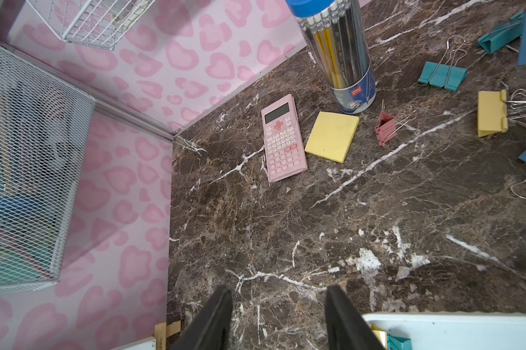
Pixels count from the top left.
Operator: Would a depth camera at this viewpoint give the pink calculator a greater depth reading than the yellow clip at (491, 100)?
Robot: yes
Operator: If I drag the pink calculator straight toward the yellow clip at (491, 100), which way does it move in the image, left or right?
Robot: right
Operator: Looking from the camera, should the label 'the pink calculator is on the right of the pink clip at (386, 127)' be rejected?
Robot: yes
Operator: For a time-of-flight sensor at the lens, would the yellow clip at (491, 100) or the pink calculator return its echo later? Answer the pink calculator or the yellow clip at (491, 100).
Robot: the pink calculator
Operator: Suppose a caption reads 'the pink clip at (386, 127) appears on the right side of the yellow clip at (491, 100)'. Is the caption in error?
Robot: yes
